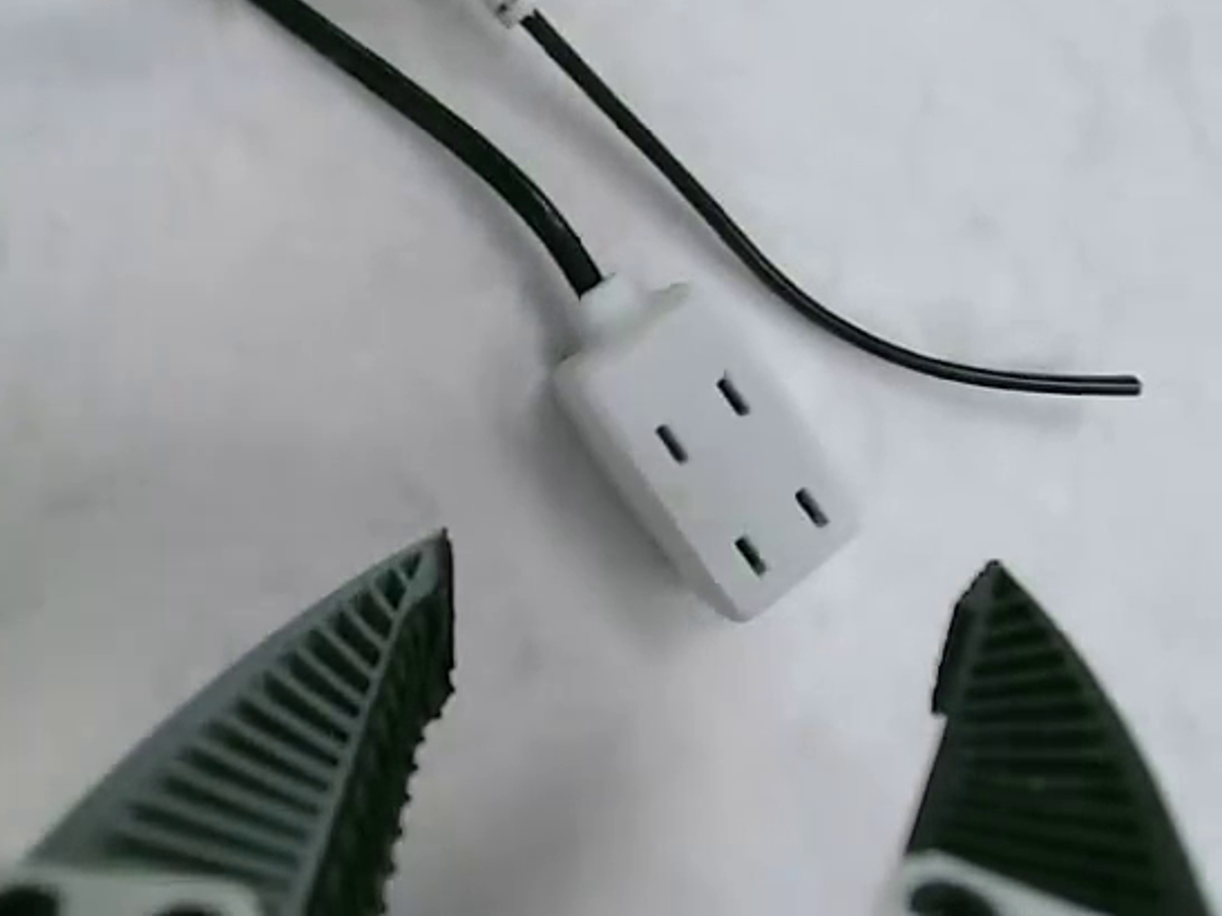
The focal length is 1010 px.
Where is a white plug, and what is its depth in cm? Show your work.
Pixel: (704, 445)
Opposite edges: (591, 291), (801, 577)
Apparent span = sqrt((801 - 591)**2 + (577 - 291)**2) = 355 px
Physical span ~ 5.9 cm
Distance from the camera = focal length * physical span / apparent span = 1010 * 5.9 / 355 = 16.8 cm
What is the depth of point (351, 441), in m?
0.167
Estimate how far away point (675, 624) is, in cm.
17.9
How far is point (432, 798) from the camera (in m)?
0.176
